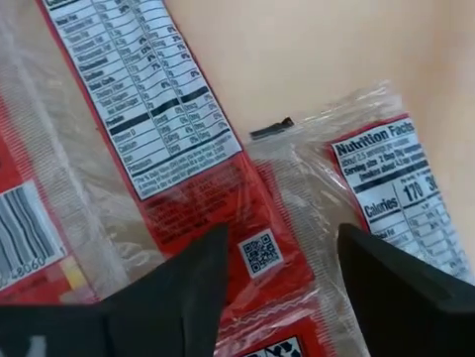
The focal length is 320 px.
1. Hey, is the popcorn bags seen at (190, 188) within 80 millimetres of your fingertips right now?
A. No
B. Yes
B.
